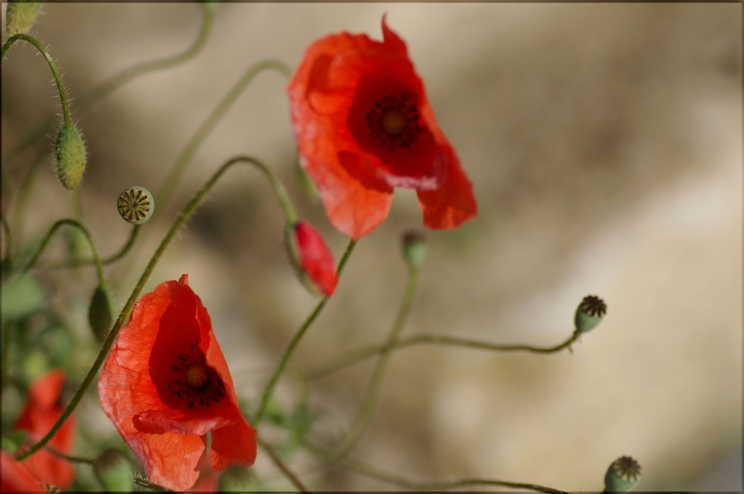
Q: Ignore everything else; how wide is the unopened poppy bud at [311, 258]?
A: 1.0cm
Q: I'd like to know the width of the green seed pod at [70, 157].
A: 0.8cm
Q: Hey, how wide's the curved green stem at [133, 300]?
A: 0.2cm
